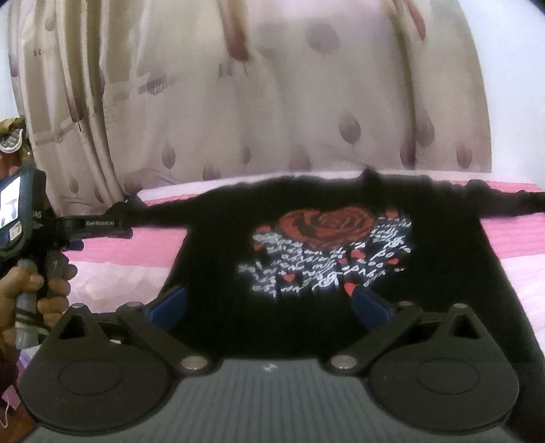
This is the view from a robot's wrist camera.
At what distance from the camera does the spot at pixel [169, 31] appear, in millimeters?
489 mm
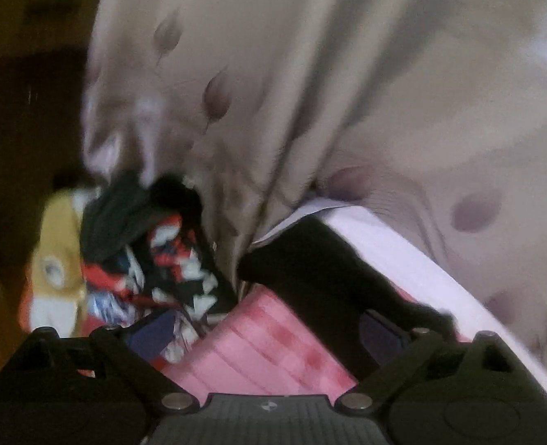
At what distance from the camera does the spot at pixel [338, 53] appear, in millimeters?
271 mm
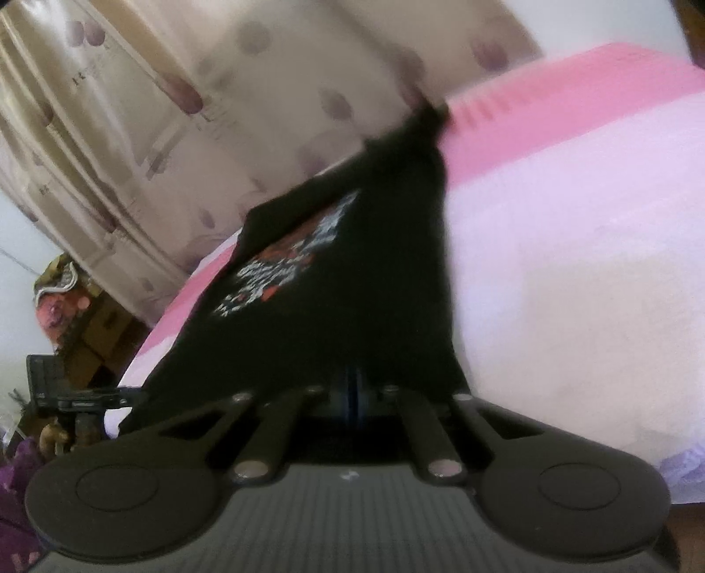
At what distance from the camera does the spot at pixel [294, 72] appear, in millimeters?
526 mm
